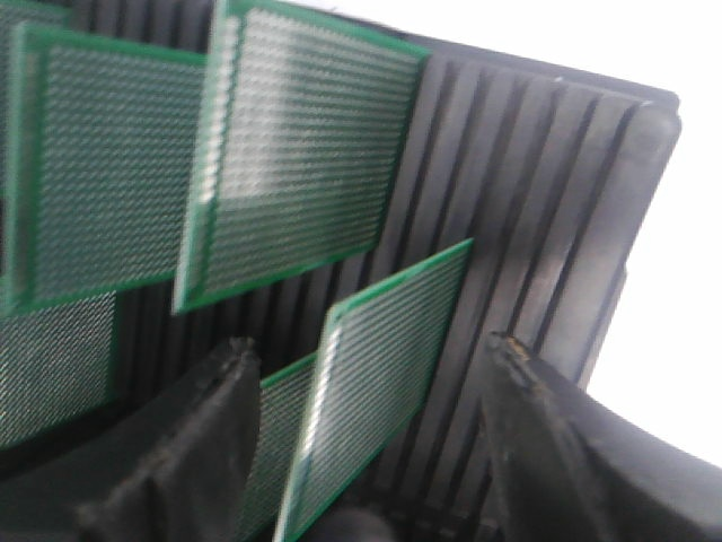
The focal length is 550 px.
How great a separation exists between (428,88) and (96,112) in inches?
3.43

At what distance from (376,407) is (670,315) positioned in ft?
0.365

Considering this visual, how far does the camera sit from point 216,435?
8.8cm

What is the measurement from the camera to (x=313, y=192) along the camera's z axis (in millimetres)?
137

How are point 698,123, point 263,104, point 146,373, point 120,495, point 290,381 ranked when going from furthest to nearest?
point 146,373, point 698,123, point 290,381, point 263,104, point 120,495

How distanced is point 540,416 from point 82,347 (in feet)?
0.528

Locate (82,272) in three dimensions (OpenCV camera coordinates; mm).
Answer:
(-64, 6, 128)

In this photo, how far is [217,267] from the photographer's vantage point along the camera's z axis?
4.57 inches

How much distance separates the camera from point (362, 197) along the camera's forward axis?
0.518ft

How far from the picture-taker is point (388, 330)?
0.131 m

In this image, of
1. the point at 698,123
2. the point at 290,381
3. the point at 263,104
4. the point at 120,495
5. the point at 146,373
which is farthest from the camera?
the point at 146,373

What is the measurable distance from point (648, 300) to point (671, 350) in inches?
0.75

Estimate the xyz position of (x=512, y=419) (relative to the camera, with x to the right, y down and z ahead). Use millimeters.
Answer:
(27, 31, 99)

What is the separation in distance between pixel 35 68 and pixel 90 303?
0.101 meters

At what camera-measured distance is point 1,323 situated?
16.3 centimetres

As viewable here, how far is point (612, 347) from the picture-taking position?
7.61 inches

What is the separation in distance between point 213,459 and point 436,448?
0.382 feet

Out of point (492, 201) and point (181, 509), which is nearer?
point (181, 509)

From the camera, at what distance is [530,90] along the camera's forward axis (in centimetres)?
15.2

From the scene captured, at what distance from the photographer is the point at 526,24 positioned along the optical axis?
7.18 inches

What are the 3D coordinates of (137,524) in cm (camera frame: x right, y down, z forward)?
(-2.7, 3.3, 6.7)
